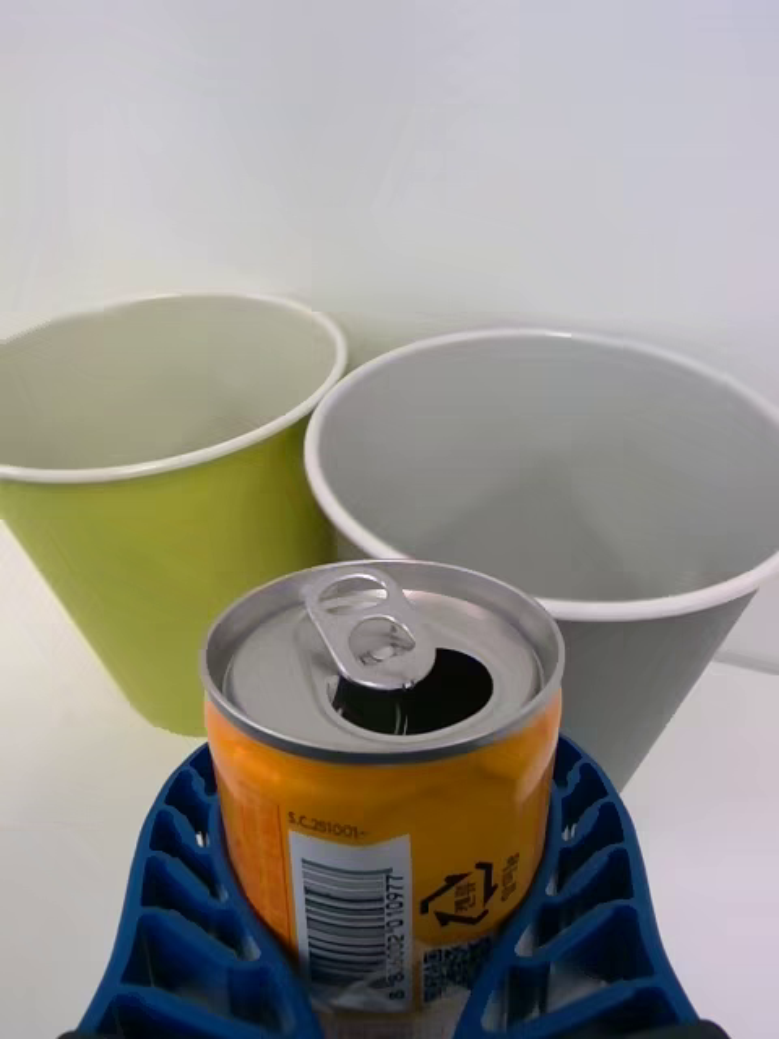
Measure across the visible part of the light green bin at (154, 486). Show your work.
Physical size ≈ 27.8 cm
Edge pixels: (173, 297), (173, 731)
Apparent size = 731 - 297 = 434 px
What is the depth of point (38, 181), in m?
0.401
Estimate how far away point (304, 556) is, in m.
0.354
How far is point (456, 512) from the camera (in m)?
0.398
